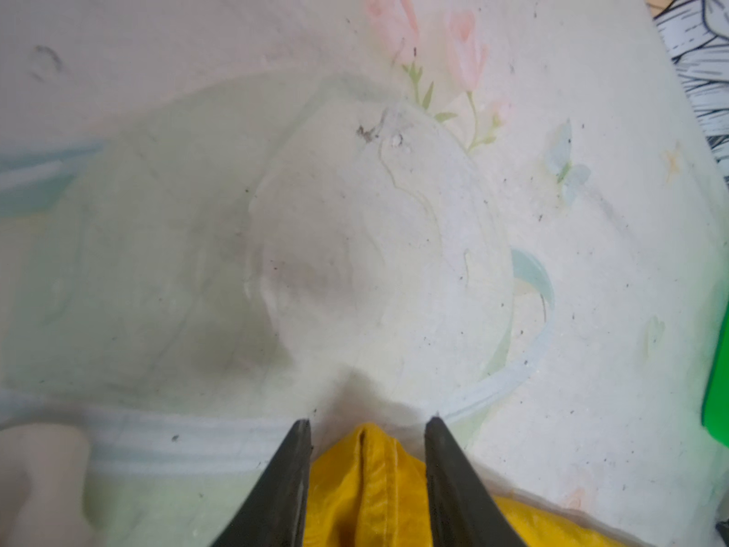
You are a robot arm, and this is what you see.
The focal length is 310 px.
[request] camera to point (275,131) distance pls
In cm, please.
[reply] 10.2 centimeters
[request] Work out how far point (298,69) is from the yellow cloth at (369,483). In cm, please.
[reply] 14.5 centimeters
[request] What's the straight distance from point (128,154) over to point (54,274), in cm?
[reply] 3.5 centimeters
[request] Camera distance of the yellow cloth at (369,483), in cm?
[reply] 12.2 centimeters
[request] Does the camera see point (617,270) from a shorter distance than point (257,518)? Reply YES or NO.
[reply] NO
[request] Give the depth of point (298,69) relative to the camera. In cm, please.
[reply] 10.2 centimeters
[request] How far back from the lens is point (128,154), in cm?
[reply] 8.5 centimeters
